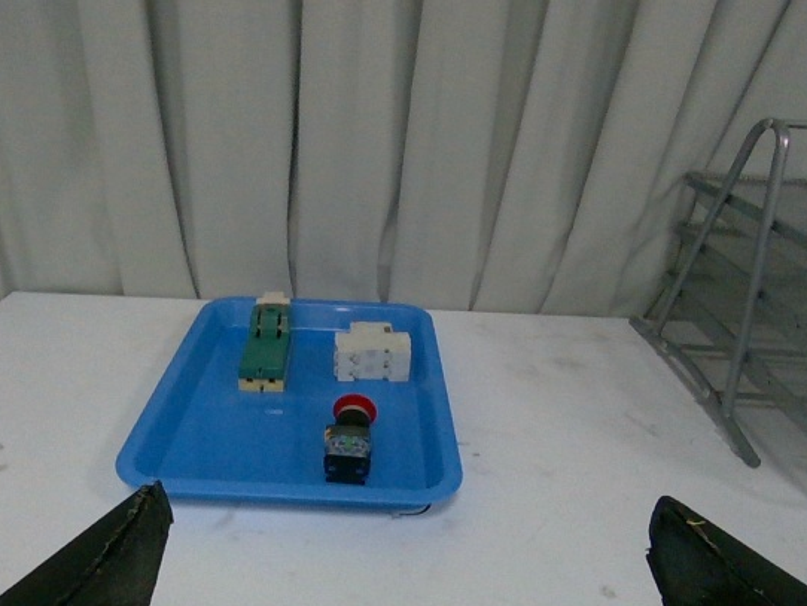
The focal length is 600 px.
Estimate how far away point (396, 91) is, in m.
0.607
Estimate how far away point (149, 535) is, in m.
0.092
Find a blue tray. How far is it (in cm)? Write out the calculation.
Position in the image: (213, 448)
Endpoints: (154, 392), (449, 412)
Size in pixels = sqrt((449 - 154)^2 + (412 - 392)^2) = 296 px
Actual size: about 26.0 cm
Distance = focal length * actual size / size in pixels = 600 * 26.0 / 296 = 52.7 cm
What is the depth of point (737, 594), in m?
0.079
